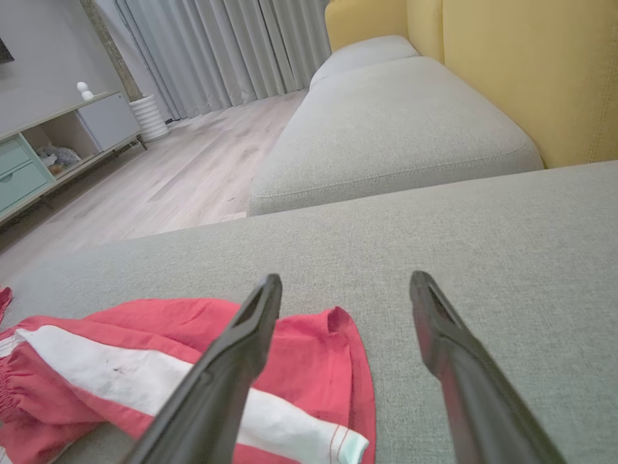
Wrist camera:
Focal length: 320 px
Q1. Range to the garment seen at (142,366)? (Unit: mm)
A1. Roughly 221 millimeters.

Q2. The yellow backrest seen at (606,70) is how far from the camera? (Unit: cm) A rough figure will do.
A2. Close to 40 centimeters.

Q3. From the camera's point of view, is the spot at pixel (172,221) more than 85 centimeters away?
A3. yes

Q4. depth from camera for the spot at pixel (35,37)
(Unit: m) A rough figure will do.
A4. The spot at pixel (35,37) sits about 2.57 meters away.

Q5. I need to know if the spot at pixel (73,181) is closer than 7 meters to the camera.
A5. yes

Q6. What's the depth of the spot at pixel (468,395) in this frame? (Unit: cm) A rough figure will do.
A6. 6 centimeters or so.

